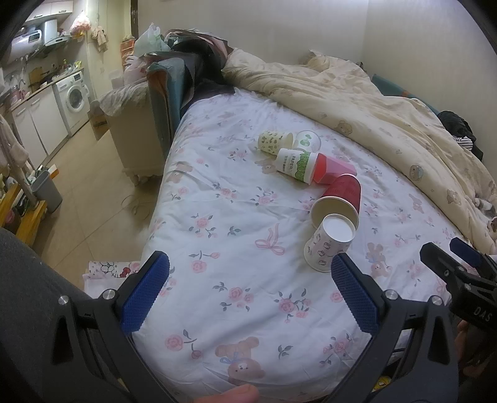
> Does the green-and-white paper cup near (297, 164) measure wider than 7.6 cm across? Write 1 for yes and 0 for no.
0
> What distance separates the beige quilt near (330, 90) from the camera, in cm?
77.7 cm.
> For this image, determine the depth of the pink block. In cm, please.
37.5 cm.
